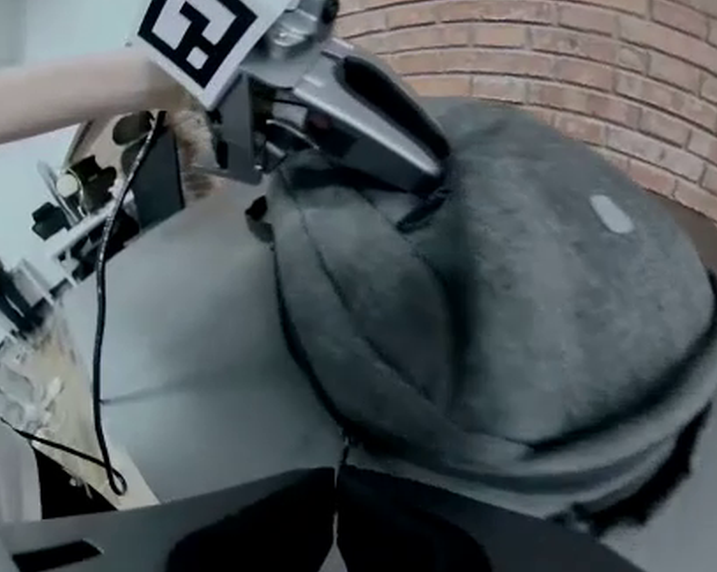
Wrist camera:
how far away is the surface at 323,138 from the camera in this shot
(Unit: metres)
0.149

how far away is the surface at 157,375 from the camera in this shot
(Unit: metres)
0.206

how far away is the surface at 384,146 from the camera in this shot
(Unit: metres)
0.145

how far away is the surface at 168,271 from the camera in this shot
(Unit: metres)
0.356

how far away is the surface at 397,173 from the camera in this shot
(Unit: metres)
0.161

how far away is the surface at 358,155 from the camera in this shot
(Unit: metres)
0.153

